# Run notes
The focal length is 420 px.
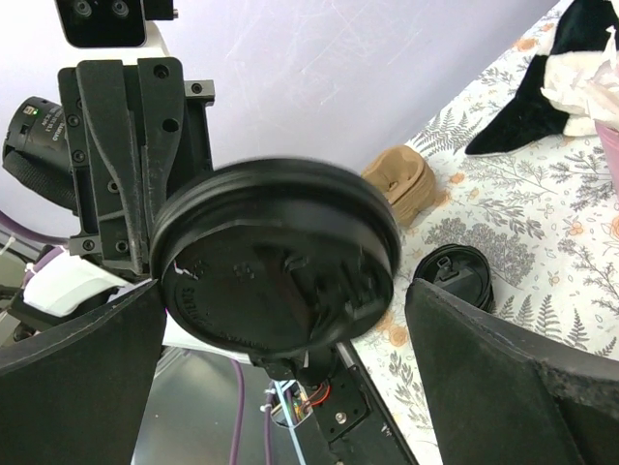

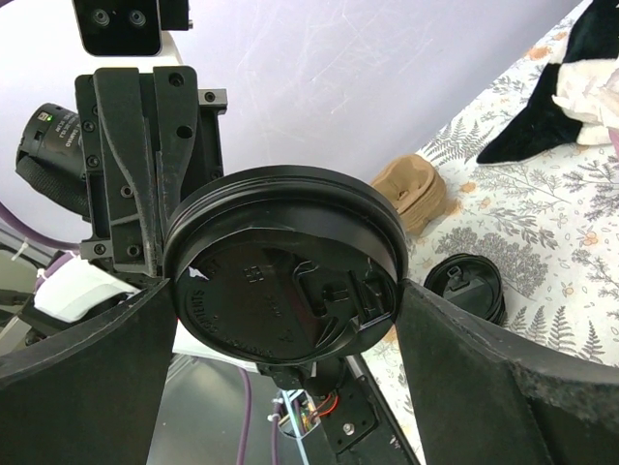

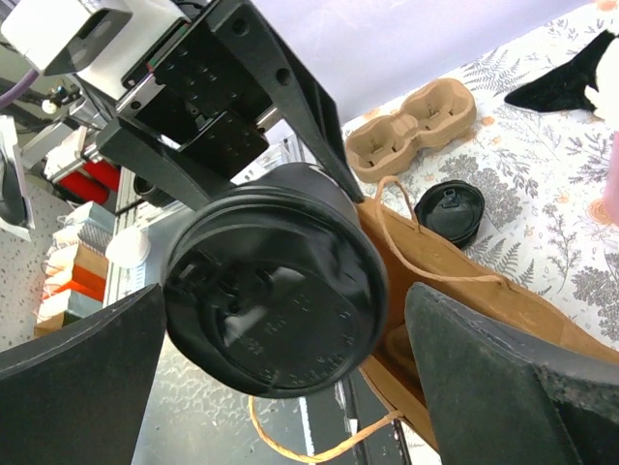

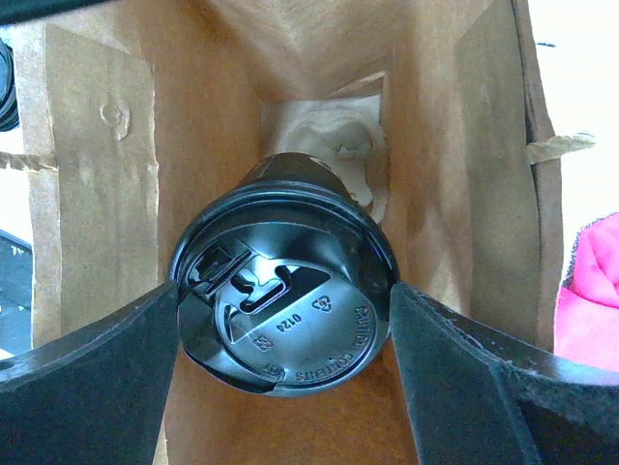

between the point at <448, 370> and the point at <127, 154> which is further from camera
That would be the point at <127, 154>.
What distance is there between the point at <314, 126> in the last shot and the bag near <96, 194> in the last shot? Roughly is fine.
My estimate is 253 mm.
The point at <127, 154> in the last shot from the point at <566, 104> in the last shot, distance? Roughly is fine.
Best guess: 374 mm.
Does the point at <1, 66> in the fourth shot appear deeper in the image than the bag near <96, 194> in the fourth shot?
Yes.
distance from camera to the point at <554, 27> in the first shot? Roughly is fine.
That's 690 mm.
